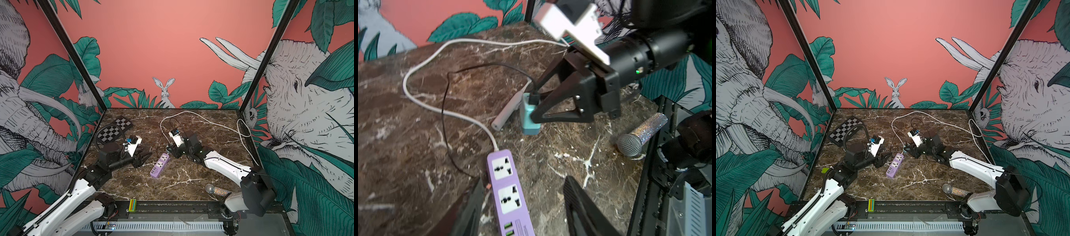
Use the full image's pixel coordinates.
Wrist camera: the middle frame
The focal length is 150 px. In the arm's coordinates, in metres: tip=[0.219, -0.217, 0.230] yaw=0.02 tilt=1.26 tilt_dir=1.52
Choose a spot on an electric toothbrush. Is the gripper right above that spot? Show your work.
Electric toothbrush: at (508, 112)
Spot straight below the gripper: (497, 227)
Gap right in the image ≈ 0.004 m
Gap up in the image ≈ 0.216 m
Image right, in the arm's axes = (cos(yaw), sin(yaw)) = (cos(0.02), sin(0.02)) = (1.000, 0.020)
Image up, in the arm's axes = (-sin(yaw), cos(yaw)) = (-0.020, 1.000)
Move = gap right × image right + gap up × image up = 0.004 × (1.000, 0.020) + 0.216 × (-0.020, 1.000) = (0.000, 0.216) m
Goal = tip + move = (0.219, -0.217) + (0.000, 0.216) = (0.219, -0.001) m
Distance to move = √(0.000² + 0.216²) = 0.216 m
Lined up (within 0.02 m)? 0.216 ≥ 0.02, so no
